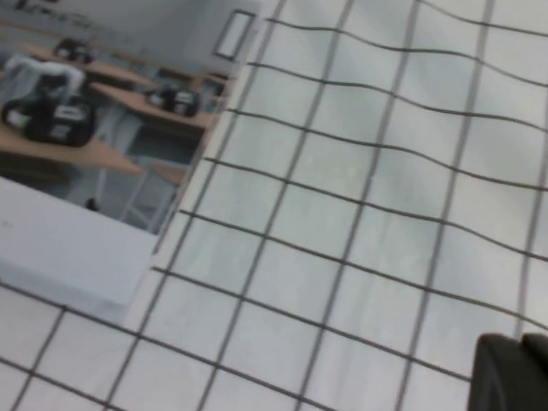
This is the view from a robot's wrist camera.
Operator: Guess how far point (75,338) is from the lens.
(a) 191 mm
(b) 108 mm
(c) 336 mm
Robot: c
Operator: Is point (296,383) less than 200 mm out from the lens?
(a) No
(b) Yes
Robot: a
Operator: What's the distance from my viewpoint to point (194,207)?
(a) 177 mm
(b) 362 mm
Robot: b
